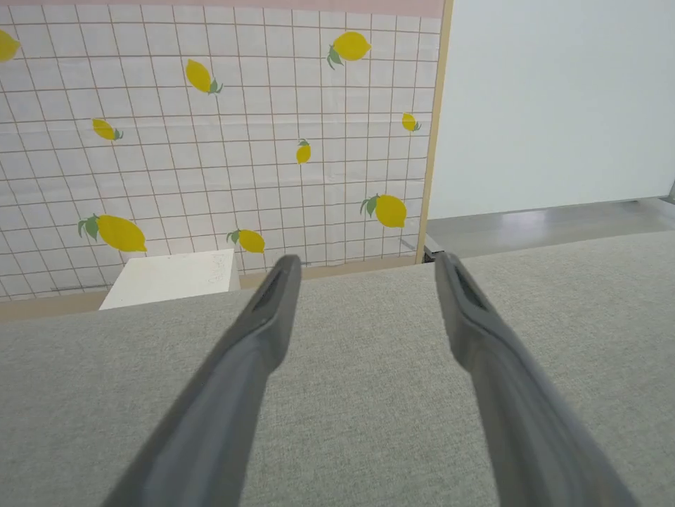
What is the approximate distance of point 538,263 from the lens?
13.43 inches

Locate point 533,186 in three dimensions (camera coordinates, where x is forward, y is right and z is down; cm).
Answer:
(110.8, 65.8, -22.5)

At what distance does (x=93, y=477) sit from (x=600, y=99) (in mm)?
1385

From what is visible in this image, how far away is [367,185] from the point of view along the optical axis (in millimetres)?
788

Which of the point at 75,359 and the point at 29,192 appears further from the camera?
the point at 29,192

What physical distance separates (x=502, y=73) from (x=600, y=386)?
0.95 meters

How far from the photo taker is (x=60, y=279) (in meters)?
0.75

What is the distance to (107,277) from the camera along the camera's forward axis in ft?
2.53

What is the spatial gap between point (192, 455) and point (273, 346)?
31mm

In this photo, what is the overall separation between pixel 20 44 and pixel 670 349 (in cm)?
90.3

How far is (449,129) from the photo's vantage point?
94.5 centimetres

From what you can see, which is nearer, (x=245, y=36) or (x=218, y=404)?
(x=218, y=404)

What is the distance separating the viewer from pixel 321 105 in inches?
26.76

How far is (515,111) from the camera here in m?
0.96

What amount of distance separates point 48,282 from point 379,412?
854 mm

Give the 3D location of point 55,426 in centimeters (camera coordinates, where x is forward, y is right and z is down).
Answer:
(18.7, -15.2, 9.3)

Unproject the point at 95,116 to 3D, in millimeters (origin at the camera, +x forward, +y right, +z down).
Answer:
(608, -432, -244)

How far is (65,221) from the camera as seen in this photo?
2.263 feet

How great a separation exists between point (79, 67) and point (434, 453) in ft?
2.46

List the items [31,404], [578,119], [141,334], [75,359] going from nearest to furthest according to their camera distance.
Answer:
[31,404], [75,359], [141,334], [578,119]

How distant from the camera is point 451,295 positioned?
93 mm

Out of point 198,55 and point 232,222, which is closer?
point 198,55

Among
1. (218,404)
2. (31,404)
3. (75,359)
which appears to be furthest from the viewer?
(75,359)
